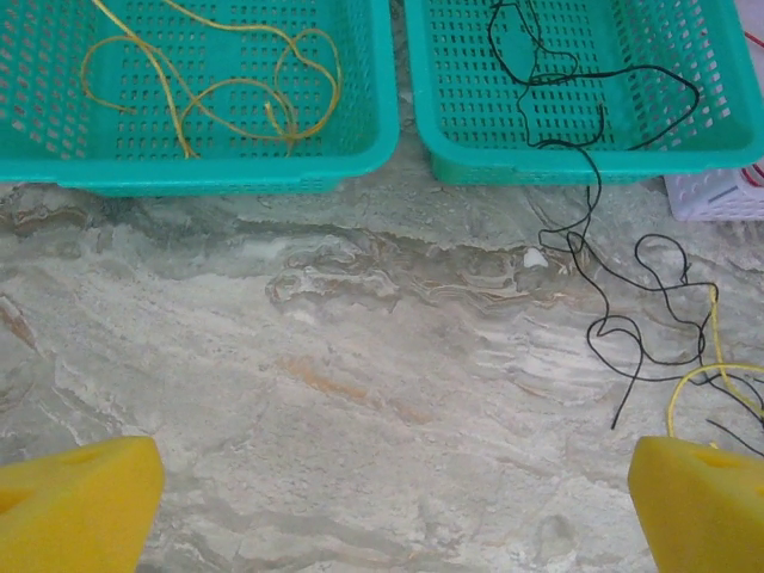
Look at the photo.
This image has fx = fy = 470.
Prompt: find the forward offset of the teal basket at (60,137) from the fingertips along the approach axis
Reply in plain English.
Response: 27.9 centimeters in the pointing direction.

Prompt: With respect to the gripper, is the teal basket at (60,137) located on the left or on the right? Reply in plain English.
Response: Left, that's it.

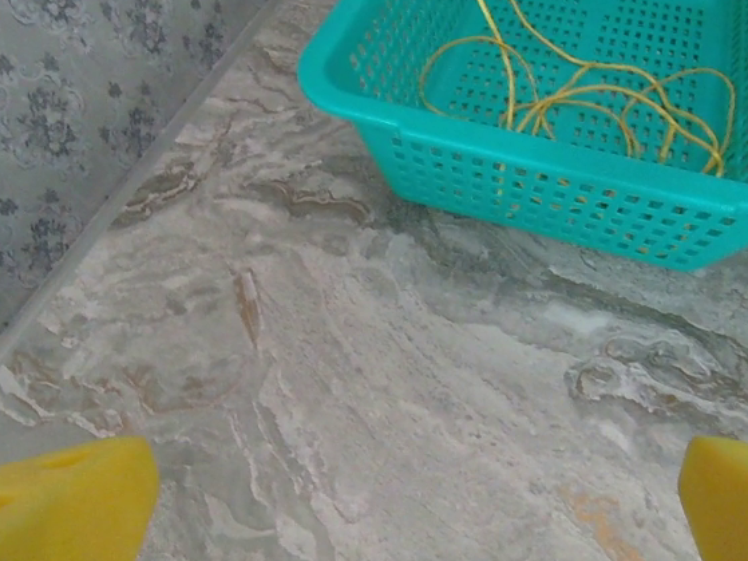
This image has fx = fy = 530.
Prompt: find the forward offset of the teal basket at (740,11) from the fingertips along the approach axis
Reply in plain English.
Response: 36.8 centimeters in the pointing direction.

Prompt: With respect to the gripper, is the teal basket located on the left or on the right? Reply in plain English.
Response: Right, that's it.

